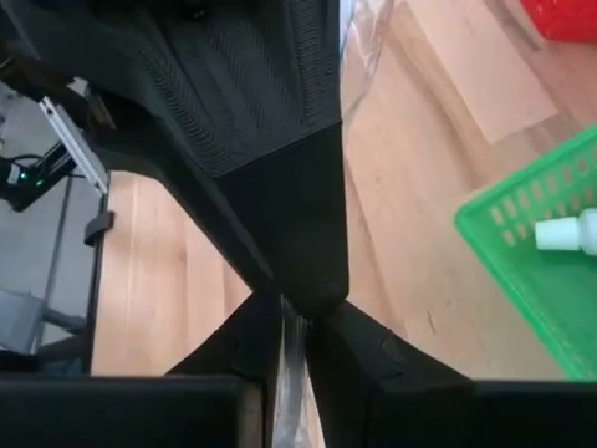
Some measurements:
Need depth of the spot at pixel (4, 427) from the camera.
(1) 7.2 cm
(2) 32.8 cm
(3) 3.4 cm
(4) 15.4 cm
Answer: (3)
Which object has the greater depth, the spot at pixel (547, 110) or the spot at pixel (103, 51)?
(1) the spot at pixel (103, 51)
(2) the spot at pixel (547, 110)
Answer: (2)
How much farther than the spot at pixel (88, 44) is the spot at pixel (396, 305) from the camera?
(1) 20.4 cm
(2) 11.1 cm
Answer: (1)
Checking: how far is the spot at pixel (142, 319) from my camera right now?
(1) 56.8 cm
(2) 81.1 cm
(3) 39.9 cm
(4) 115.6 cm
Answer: (3)
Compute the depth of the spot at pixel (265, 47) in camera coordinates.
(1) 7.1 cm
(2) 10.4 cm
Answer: (1)
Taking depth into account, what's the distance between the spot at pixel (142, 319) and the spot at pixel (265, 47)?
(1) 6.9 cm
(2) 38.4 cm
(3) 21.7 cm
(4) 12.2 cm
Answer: (2)
